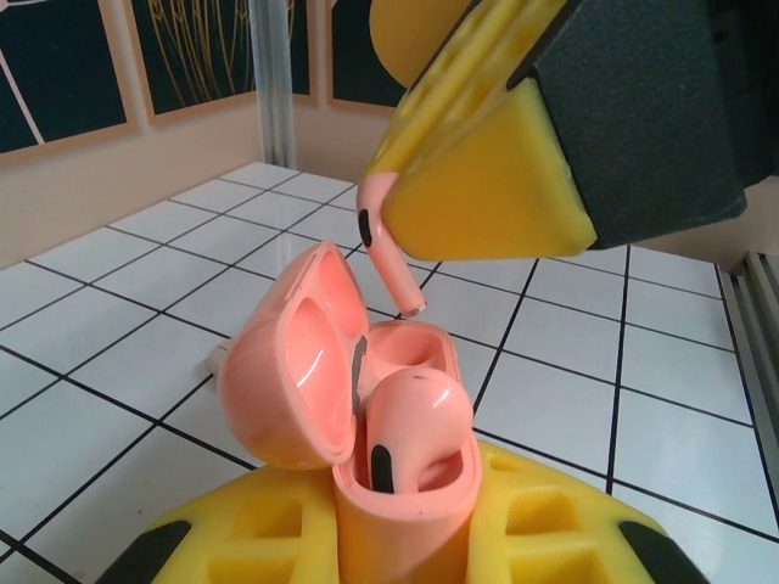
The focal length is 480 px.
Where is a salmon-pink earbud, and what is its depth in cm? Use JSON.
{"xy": [418, 410], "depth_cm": 6.6}
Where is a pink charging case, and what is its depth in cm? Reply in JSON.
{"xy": [307, 359], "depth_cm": 6.9}
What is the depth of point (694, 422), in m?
0.37
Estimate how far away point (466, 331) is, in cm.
45.1
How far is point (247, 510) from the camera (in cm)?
6.6
